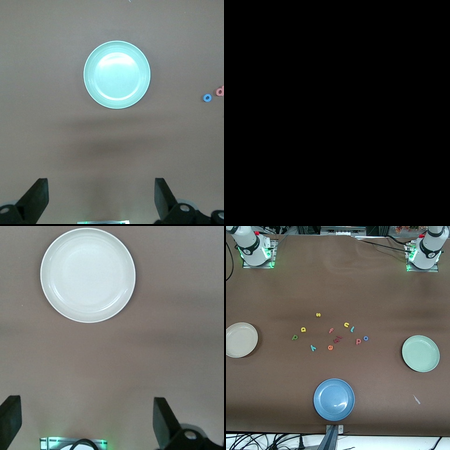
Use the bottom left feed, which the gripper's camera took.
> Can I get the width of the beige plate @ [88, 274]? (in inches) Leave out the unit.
7.8
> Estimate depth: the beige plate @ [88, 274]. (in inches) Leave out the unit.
19.1
